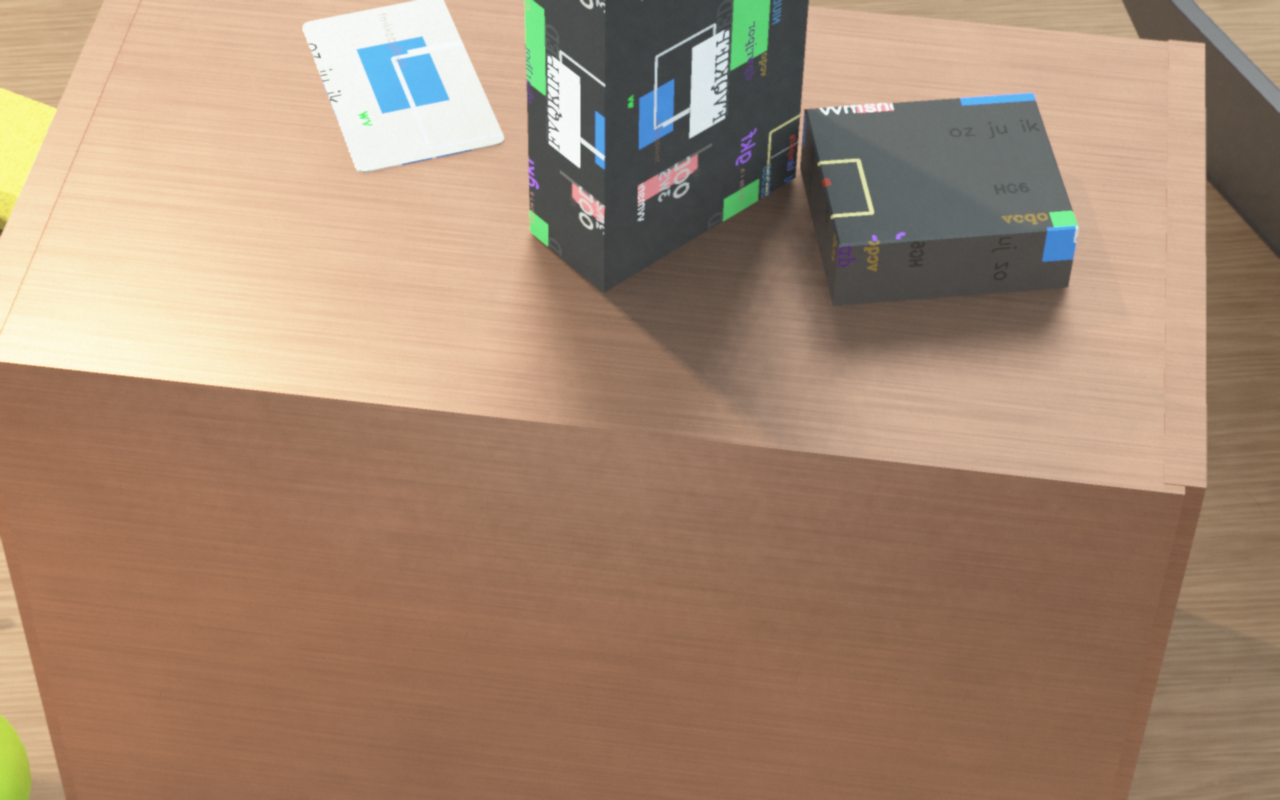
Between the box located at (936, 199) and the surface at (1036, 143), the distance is 5 centimeters.
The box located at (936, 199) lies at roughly 90 centimeters from the camera.
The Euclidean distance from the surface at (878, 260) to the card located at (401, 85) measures 20 centimeters.
